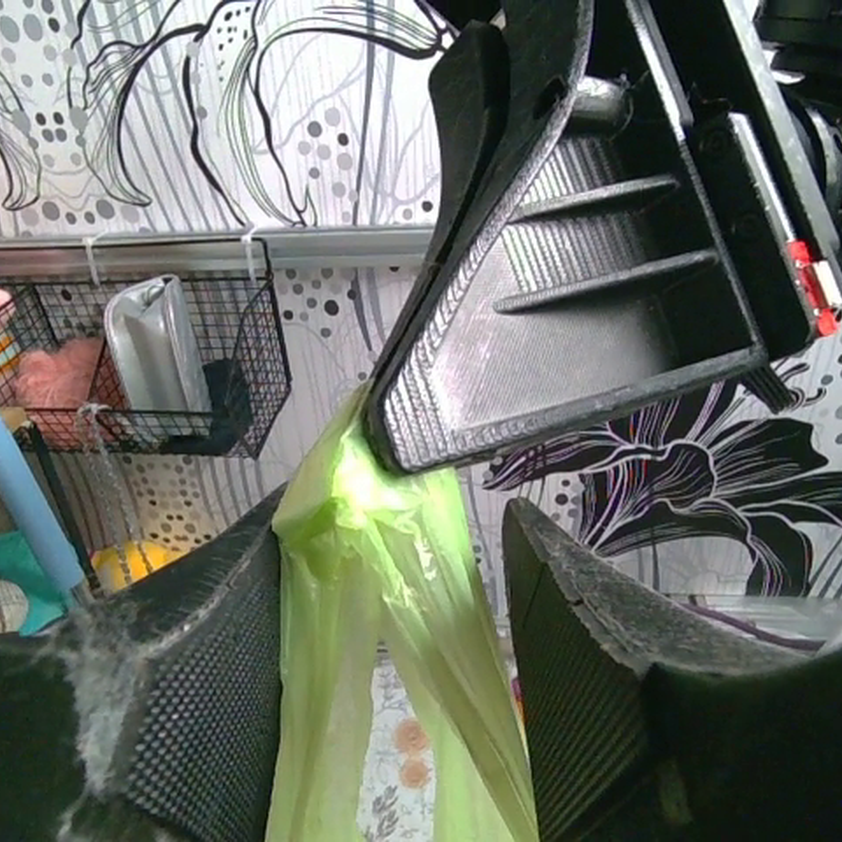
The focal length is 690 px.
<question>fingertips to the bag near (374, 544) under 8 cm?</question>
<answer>yes</answer>
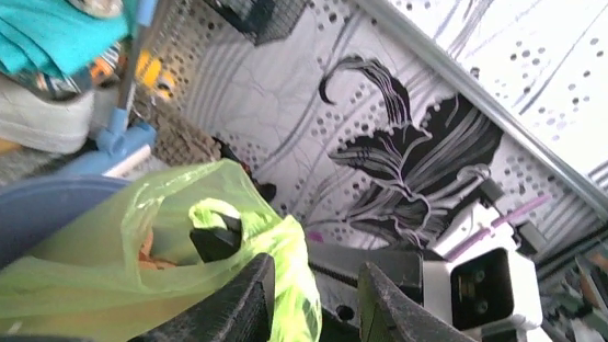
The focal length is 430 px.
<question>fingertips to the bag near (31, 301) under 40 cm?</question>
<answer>yes</answer>
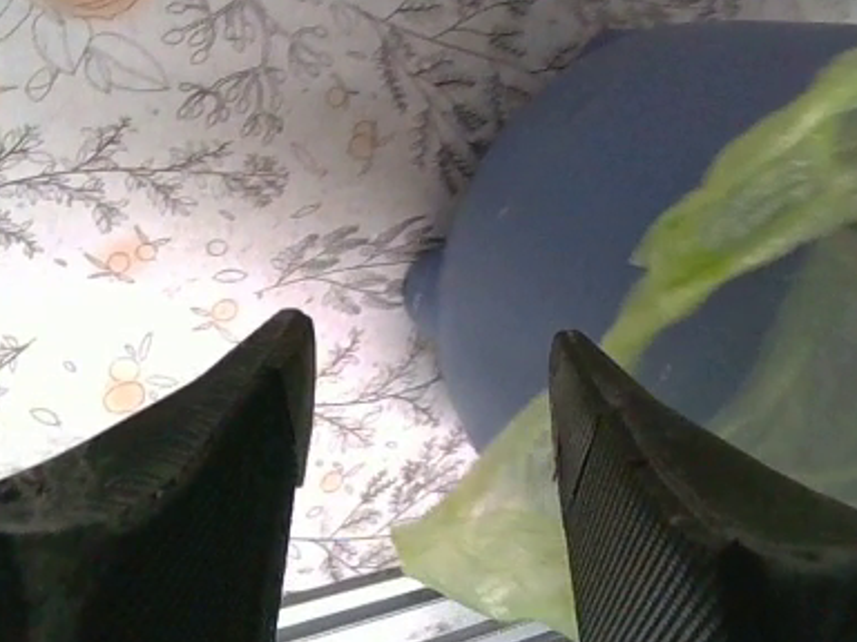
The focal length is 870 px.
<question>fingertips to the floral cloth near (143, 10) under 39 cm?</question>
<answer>yes</answer>
